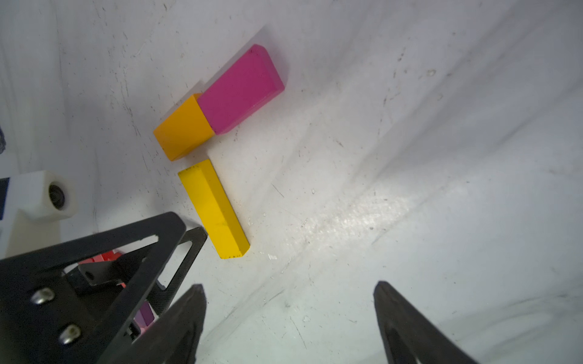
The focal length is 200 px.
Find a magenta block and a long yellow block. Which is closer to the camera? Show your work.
Magenta block: pixel (250, 84), depth ≈ 13.3 cm
Long yellow block: pixel (199, 177), depth ≈ 17.8 cm
Compare the depths: 13.3 < 17.8
Closer to the camera: magenta block
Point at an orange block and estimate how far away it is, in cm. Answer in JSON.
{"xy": [185, 130], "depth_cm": 16.6}
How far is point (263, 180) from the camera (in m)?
0.17
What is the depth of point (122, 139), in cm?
22.2
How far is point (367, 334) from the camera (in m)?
0.19
